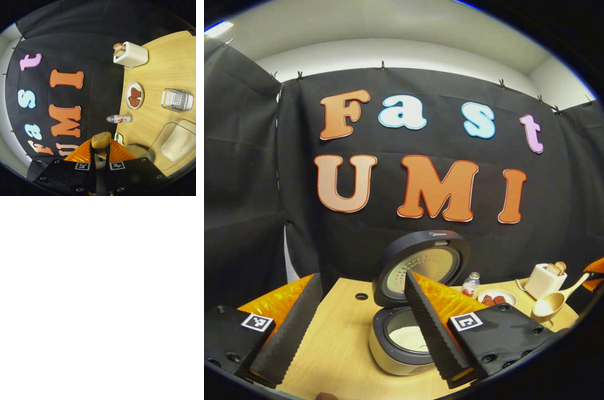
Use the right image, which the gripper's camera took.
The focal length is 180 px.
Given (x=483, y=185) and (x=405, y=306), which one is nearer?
(x=405, y=306)

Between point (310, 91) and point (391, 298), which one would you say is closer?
point (391, 298)

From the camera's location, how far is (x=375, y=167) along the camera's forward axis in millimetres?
790

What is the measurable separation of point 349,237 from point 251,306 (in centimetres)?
82.3

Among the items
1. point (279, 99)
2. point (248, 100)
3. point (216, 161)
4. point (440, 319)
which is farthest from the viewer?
point (279, 99)

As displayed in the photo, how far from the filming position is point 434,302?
0.319 ft

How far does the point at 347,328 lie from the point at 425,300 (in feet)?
1.869

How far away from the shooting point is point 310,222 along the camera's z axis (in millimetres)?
879

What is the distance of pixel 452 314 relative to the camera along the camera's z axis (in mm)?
80

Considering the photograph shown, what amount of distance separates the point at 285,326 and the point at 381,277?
300 millimetres

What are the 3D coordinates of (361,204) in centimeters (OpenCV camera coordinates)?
(-19.8, 2.5, 81.3)

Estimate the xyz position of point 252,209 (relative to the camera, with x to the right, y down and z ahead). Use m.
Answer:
(-0.671, 0.046, 0.578)

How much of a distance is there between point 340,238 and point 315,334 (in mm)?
574

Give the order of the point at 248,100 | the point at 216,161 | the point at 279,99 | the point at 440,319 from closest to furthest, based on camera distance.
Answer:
the point at 440,319, the point at 216,161, the point at 248,100, the point at 279,99

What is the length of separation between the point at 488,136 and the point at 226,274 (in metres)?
1.400

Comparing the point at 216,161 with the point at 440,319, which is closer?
the point at 440,319

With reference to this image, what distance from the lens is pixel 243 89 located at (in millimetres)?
411

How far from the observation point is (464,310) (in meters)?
0.082

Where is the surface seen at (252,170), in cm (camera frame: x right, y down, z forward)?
(-68.2, -16.2, 58.1)

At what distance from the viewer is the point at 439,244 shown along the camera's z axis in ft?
1.104

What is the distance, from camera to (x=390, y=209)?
2.653ft

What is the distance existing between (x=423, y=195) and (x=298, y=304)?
2.431 ft

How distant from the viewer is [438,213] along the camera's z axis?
81.0cm
